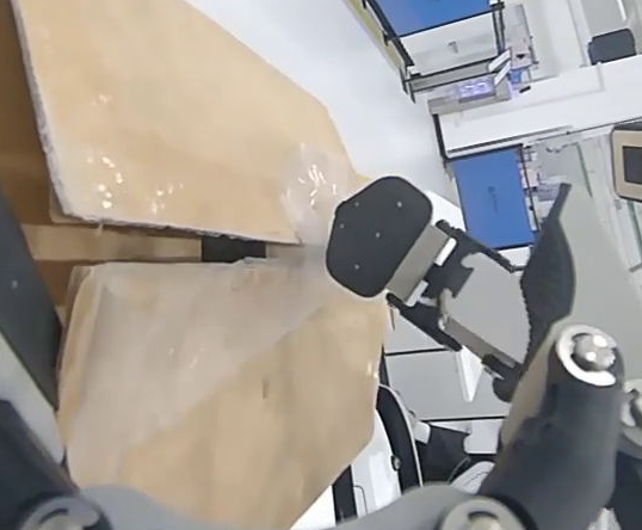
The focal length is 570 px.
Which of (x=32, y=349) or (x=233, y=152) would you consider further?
(x=233, y=152)

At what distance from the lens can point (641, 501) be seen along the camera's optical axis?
0.270 ft

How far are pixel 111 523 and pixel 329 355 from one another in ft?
0.892

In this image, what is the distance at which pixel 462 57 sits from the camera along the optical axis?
5.811m

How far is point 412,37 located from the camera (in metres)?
5.197

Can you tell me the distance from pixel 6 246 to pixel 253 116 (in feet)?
0.663

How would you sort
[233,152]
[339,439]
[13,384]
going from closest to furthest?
[13,384] < [233,152] < [339,439]

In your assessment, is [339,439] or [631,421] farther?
[339,439]

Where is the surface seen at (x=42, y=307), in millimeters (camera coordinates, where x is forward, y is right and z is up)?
(106, -52, -8)

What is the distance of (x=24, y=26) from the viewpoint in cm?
13.8

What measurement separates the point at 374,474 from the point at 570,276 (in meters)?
1.941

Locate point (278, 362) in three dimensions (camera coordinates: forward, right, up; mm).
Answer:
(276, -20, -44)

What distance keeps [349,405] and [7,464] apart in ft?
1.008

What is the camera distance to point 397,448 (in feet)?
6.935

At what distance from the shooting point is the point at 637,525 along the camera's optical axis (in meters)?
0.083

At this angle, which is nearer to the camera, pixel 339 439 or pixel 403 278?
pixel 403 278

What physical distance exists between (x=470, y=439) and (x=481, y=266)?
1893mm

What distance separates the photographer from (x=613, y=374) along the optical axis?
0.080 meters

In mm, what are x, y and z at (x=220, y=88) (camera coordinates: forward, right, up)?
(253, -46, 81)

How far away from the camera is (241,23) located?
226.2cm

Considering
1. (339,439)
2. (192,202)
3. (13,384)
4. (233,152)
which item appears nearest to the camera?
(13,384)

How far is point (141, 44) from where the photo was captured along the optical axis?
196mm
